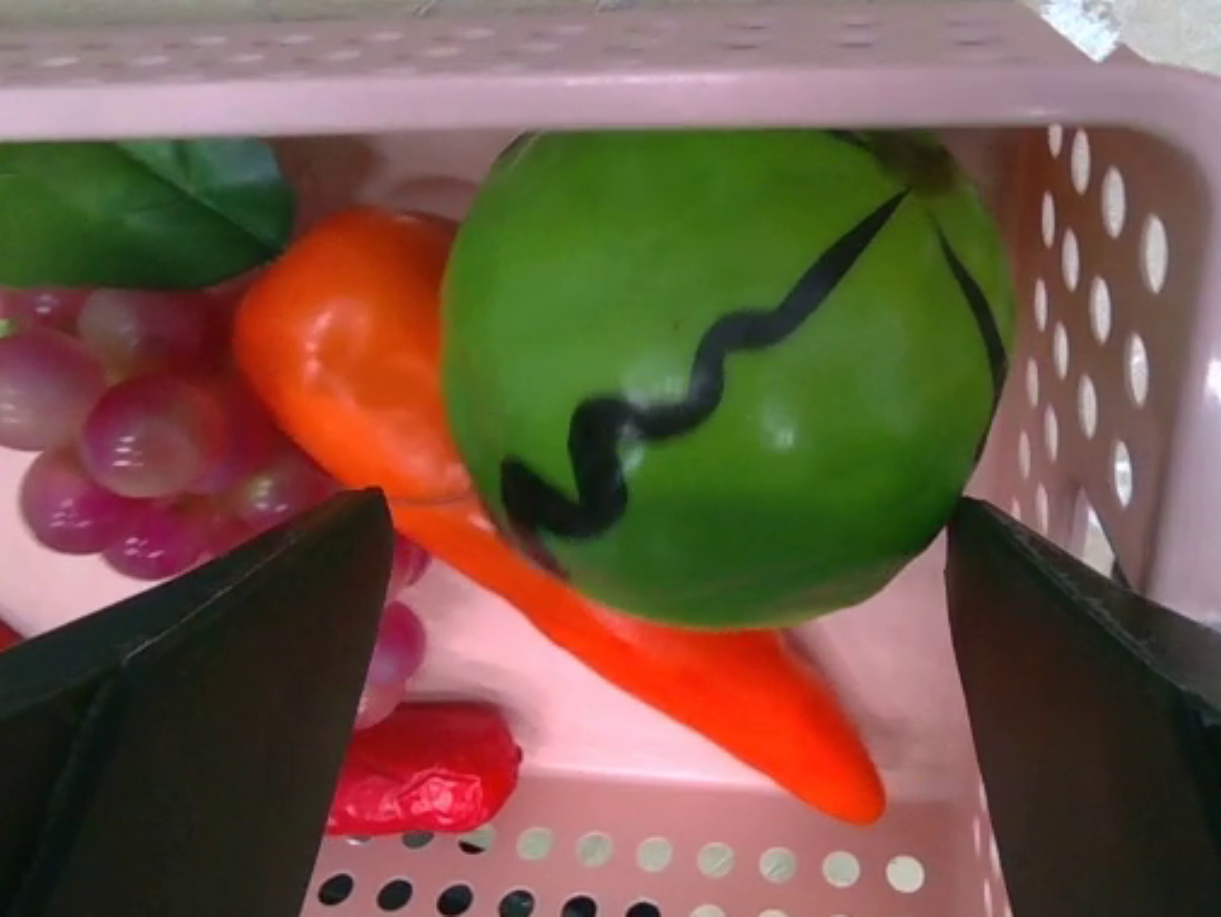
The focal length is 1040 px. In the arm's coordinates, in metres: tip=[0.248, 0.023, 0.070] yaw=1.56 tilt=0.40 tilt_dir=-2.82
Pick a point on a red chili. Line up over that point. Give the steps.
Red chili: at (428, 771)
Where the gripper would land: (664, 514)
Gap right in the picture ≈ -0.064 m
Gap up in the picture ≈ -0.109 m
Picture right, in the arm's axes = (cos(yaw), sin(yaw)) = (cos(1.56), sin(1.56)) = (0.011, 1.000)
Picture up, in the arm's axes = (-sin(yaw), cos(yaw)) = (-1.000, 0.011)
Move = gap right · picture right + gap up · picture up = -0.064 · (0.011, 1.000) + (-0.109) · (-1.000, 0.011) = (0.108, -0.065) m
Goal = tip + move = (0.248, 0.023) + (0.108, -0.065) = (0.356, -0.042) m
Length of the move = √(0.108² + (-0.065)²) = 0.126 m
Lined up before moving (within 0.02 m)? 0.126 ≥ 0.02, so no
